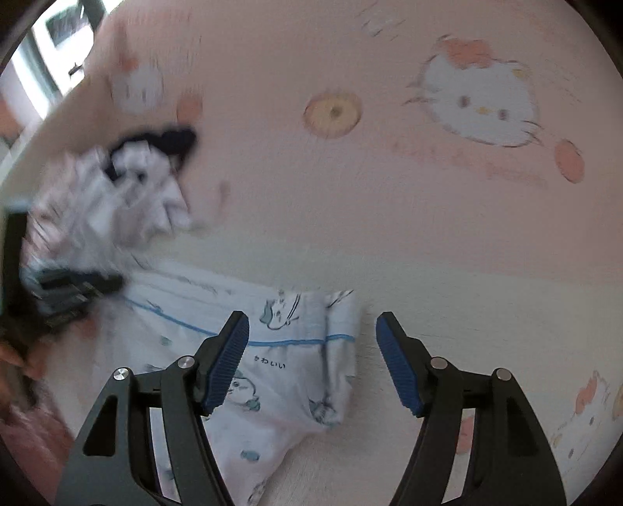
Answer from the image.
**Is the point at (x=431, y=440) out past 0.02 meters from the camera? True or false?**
true

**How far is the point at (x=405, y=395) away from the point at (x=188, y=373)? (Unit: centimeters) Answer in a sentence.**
In the real scene, the point at (x=405, y=395) and the point at (x=188, y=373) are separated by 7.9 centimeters, point to point.

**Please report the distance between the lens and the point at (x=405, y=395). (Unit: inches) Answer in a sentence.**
The camera is separated from the point at (x=405, y=395) by 2.9 inches.

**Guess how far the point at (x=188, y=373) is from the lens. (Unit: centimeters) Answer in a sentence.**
The camera sees the point at (x=188, y=373) at a depth of 6.9 centimeters.

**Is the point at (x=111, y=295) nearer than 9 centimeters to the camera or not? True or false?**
false

